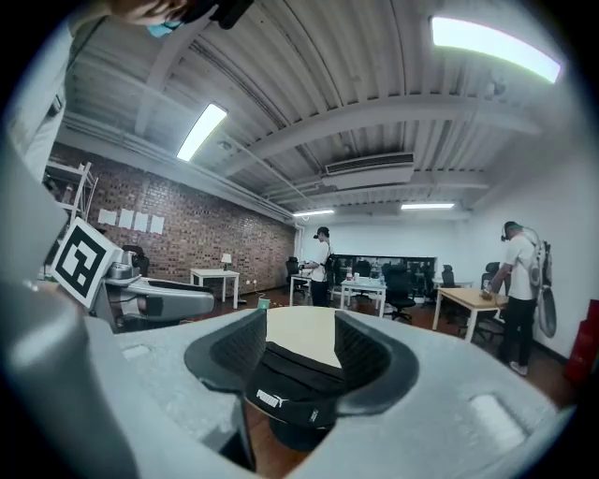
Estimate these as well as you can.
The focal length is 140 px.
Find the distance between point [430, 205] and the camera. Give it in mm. I'd estimate 2366mm.
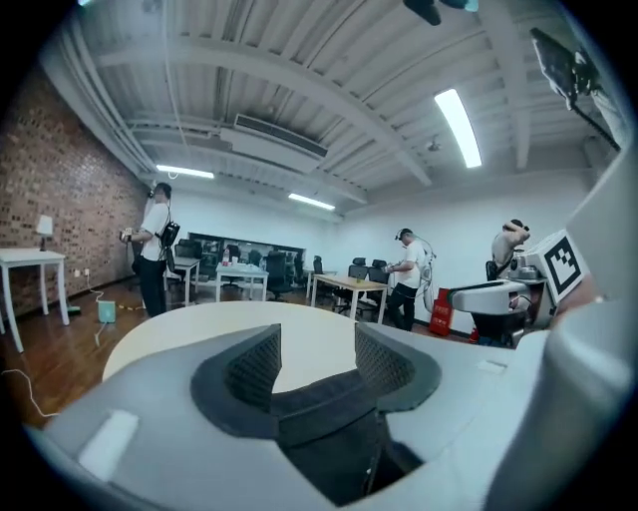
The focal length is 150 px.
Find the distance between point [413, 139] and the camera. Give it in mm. I'd estimate 1731mm.
